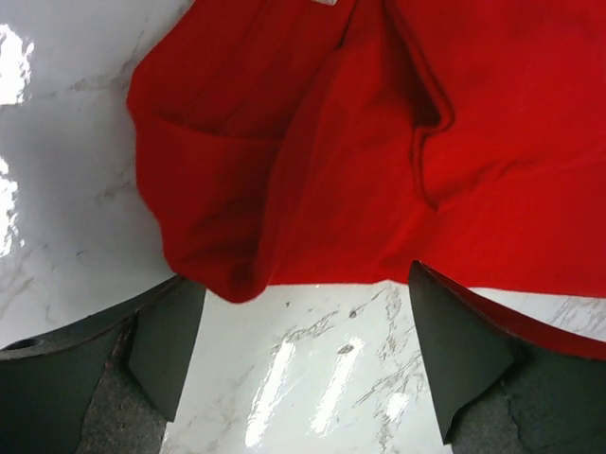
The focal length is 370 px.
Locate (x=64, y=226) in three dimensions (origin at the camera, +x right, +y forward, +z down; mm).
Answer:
(-81, 122, -1)

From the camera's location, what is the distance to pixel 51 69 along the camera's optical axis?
10.5 cm

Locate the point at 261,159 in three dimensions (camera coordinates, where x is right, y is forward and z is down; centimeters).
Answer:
(-1.7, 13.7, -2.5)

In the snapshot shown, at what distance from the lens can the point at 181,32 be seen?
0.370 ft

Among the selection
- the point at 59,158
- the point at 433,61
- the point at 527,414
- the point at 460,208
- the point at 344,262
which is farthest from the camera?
the point at 460,208

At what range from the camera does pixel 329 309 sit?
19.6 cm

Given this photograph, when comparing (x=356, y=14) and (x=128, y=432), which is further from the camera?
(x=356, y=14)

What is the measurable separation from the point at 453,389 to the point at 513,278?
189mm

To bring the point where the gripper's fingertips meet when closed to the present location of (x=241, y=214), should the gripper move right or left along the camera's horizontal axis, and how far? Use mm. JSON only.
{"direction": "left", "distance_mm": 23}

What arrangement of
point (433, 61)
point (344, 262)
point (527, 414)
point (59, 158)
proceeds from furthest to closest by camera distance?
1. point (344, 262)
2. point (433, 61)
3. point (59, 158)
4. point (527, 414)

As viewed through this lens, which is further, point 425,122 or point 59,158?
point 425,122

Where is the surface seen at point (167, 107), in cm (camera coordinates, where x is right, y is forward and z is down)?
(-4.5, 11.8, -3.9)

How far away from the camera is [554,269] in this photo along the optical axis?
280mm

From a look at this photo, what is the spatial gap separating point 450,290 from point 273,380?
0.124 m

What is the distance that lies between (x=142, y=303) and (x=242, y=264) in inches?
1.79

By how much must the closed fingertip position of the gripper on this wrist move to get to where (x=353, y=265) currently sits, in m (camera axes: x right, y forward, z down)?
(0.024, 0.032, -0.001)

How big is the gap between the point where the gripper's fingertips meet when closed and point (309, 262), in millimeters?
20

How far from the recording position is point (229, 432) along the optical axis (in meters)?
0.200

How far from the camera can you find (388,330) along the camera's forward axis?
0.227 m

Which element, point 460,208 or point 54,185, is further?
point 460,208

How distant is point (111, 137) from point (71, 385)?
8.0cm

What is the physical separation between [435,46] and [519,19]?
1.73 inches

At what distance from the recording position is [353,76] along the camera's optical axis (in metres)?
0.137

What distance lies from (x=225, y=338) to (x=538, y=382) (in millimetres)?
135

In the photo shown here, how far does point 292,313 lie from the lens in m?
0.185

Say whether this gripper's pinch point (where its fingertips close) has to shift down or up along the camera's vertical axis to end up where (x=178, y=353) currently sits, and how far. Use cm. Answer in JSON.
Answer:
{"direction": "down", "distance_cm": 2.2}

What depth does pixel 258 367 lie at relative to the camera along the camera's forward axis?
0.621 feet
